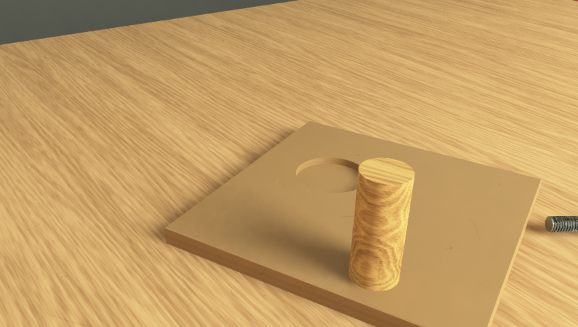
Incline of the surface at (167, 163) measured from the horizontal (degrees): 0
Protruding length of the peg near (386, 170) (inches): 1.9
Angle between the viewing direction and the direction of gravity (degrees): 62
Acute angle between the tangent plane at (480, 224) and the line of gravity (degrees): 90
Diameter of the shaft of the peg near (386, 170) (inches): 0.8
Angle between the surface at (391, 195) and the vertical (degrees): 0
